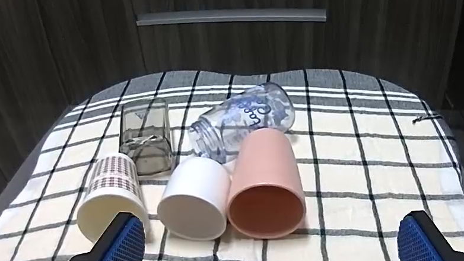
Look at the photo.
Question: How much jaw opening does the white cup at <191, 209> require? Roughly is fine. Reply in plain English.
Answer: 0.06 metres or so.

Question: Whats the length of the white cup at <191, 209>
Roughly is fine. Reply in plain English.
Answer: I'd guess 0.08 metres.

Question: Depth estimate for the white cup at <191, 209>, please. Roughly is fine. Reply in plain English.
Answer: I'd estimate 0.33 metres.

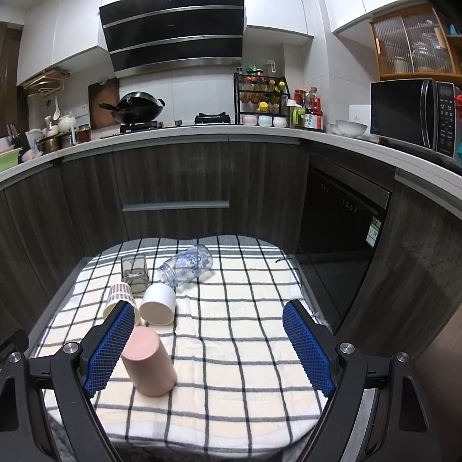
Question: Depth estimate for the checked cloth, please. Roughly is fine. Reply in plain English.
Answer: I'd estimate 0.27 metres.

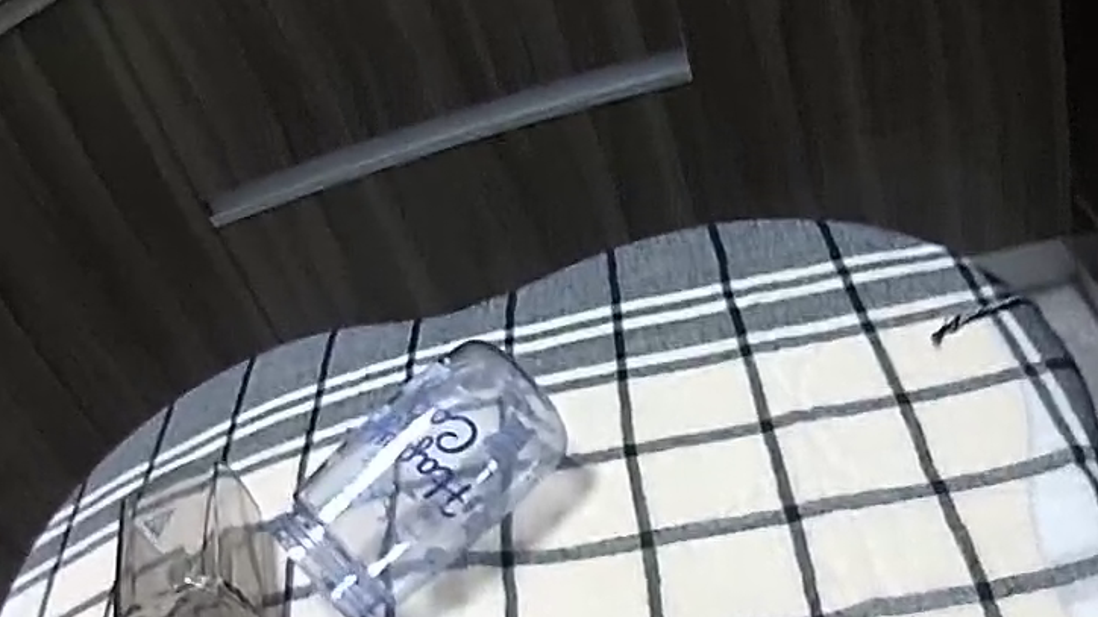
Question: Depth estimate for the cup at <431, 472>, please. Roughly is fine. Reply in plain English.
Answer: I'd estimate 0.36 metres.

